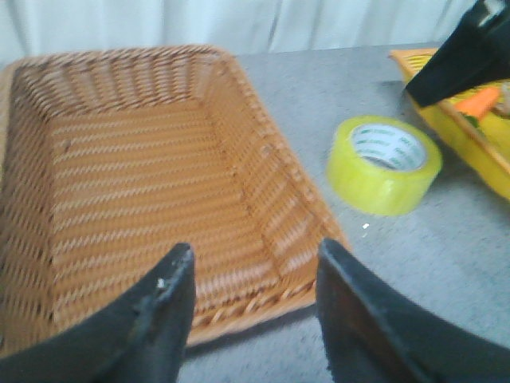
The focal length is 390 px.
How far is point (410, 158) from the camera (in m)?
0.433
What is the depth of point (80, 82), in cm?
43.0
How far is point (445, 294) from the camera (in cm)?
34.7
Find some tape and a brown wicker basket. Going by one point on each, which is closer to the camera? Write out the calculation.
Tape: pixel (395, 163), depth ~ 45.9 cm
Brown wicker basket: pixel (142, 151), depth ~ 40.5 cm
Compare the depths: 40.5 < 45.9
Closer: brown wicker basket
